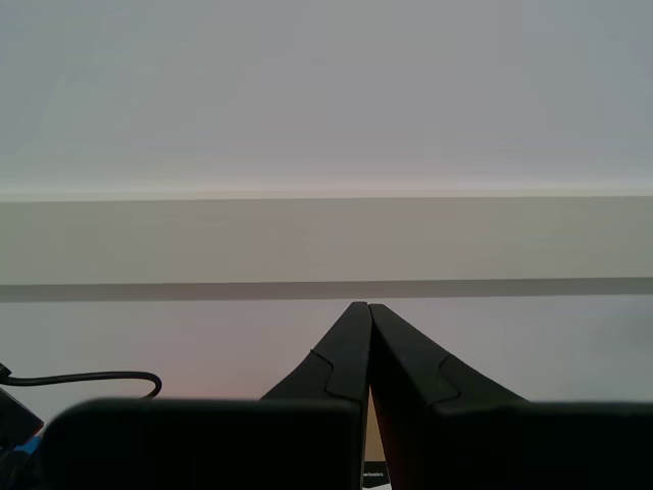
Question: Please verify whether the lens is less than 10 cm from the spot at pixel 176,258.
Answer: No

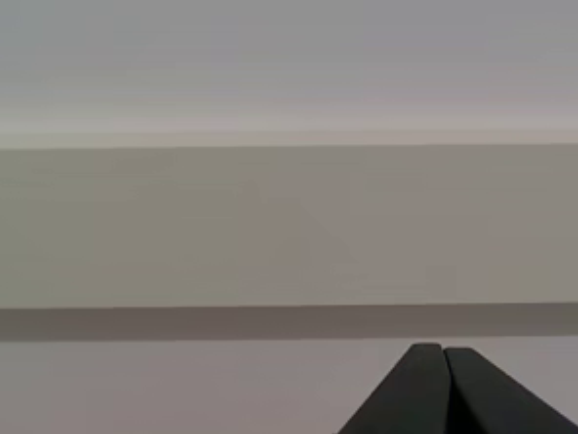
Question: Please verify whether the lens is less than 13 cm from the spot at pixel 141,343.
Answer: No

